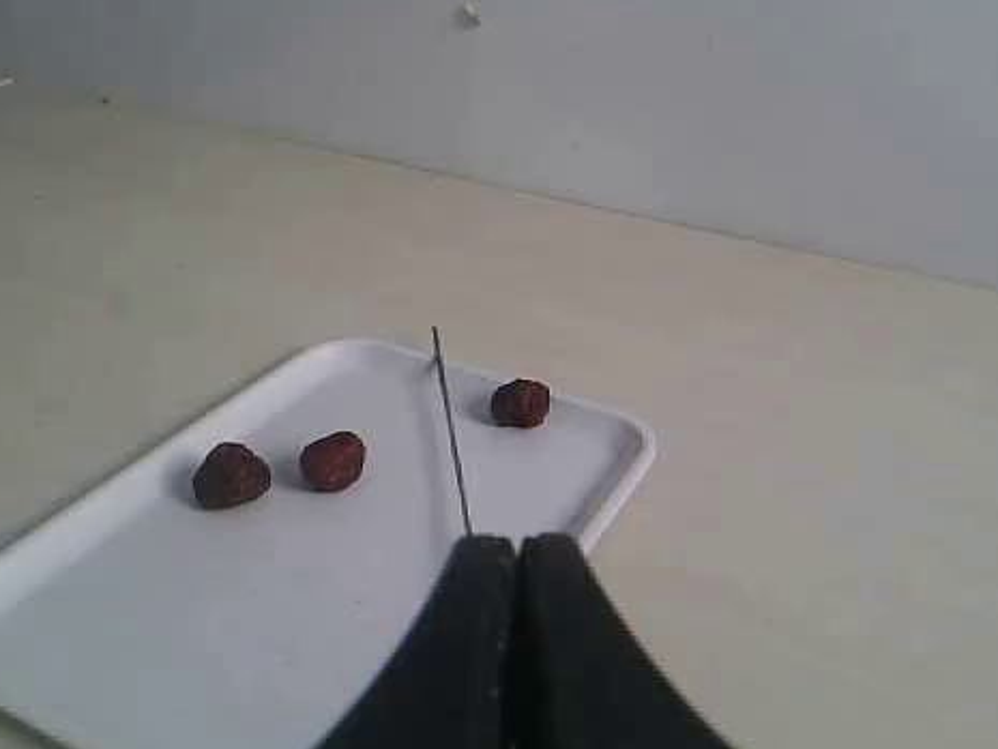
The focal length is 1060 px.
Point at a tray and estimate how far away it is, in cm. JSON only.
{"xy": [187, 644], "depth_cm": 36.9}
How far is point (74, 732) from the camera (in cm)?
33.2
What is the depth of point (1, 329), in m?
0.566
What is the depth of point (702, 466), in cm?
46.9
